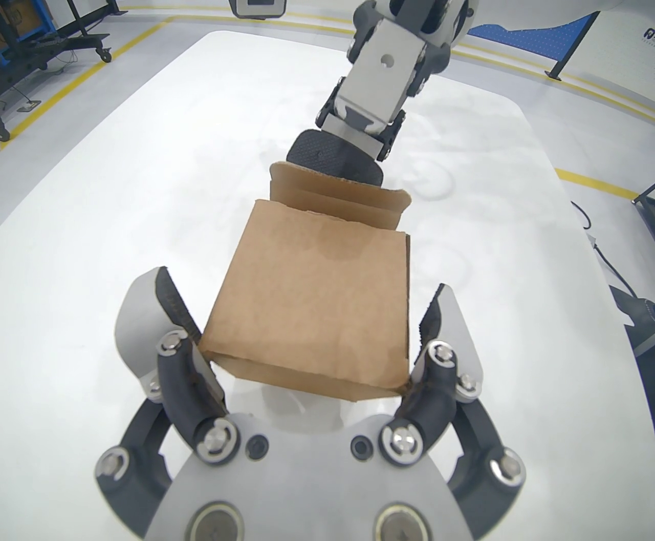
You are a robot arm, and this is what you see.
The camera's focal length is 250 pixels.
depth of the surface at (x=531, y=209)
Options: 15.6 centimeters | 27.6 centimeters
27.6 centimeters
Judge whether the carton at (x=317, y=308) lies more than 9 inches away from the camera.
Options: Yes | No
No
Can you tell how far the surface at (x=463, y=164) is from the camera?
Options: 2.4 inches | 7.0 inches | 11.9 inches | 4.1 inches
11.9 inches
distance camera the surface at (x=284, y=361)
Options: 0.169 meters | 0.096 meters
0.096 meters
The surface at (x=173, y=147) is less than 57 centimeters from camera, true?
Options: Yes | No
Yes
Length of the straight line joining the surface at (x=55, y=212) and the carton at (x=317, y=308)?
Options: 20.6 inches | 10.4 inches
10.4 inches
